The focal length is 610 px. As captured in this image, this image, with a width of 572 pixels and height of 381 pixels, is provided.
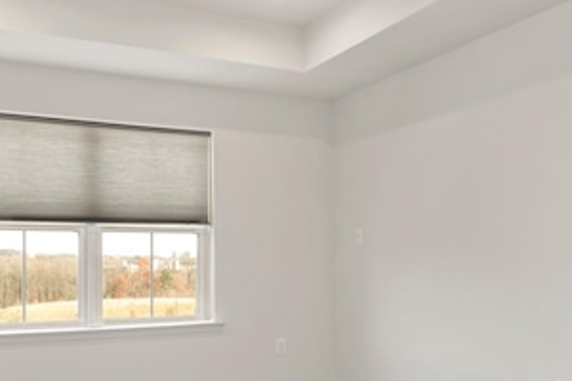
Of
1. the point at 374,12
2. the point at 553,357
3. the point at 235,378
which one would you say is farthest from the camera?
the point at 235,378

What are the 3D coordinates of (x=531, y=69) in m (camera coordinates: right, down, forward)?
(1.34, -0.64, 3.56)

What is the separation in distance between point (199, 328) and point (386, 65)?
2316 millimetres

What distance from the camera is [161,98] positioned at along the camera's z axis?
15.1ft

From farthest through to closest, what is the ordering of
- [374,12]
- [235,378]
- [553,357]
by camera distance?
[235,378], [374,12], [553,357]

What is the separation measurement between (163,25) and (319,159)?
69.5 inches

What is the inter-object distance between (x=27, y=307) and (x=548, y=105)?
348 cm

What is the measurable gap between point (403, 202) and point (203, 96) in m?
1.70

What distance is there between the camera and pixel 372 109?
4.80m

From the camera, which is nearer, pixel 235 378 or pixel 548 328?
pixel 548 328

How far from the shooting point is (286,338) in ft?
16.0

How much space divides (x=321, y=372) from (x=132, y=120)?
8.23ft

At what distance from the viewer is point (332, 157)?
17.2 ft

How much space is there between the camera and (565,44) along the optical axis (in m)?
3.39

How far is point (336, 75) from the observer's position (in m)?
4.57

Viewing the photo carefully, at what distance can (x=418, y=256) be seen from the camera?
4246mm

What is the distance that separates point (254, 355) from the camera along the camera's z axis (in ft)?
15.5

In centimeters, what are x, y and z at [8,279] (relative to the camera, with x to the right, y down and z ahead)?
(-191, 61, 407)

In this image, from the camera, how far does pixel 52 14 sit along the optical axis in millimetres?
3692

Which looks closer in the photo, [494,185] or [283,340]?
[494,185]

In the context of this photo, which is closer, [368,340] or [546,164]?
[546,164]

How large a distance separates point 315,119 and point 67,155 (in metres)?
2.03

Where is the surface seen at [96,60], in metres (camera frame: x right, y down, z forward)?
(-1.25, -0.84, 4.11)
